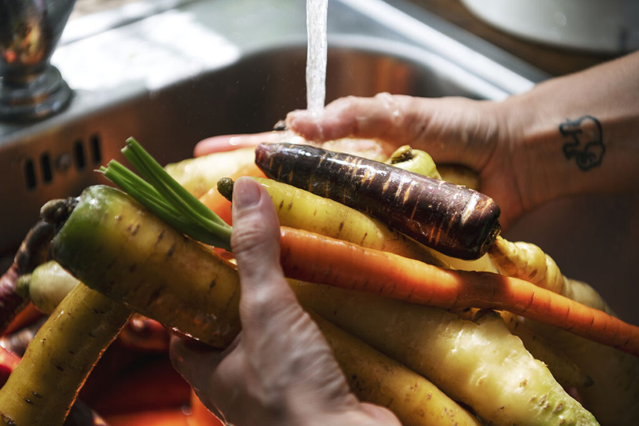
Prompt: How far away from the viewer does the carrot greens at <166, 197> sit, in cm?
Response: 35.3 centimeters

